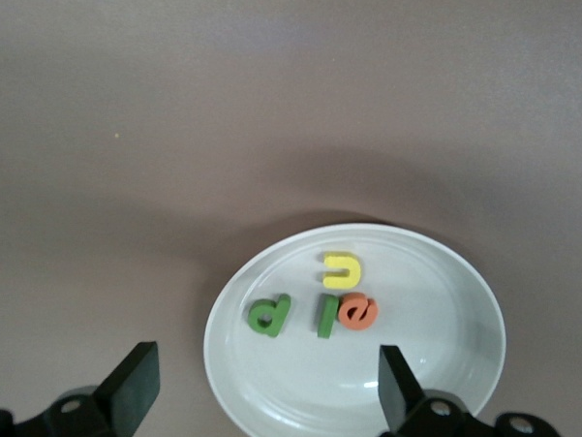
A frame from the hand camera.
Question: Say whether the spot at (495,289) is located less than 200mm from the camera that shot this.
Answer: Nope.

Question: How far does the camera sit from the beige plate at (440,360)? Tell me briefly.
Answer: 265mm.

